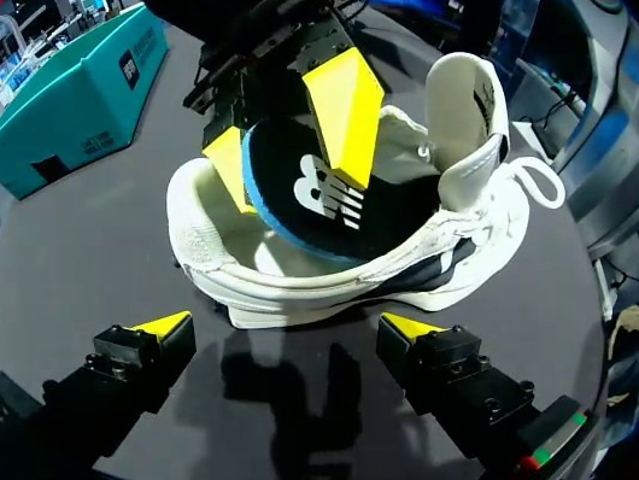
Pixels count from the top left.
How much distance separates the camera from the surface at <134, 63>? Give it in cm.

I'd say 23.8 centimetres.

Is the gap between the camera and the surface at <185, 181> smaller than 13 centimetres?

Yep

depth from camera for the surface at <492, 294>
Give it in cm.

It's about 19.8 centimetres away.

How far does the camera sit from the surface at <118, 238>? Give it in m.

0.199 metres from the camera.

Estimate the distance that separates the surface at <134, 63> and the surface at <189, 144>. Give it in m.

I get 0.201 metres.

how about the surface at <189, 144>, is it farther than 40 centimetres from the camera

Nope

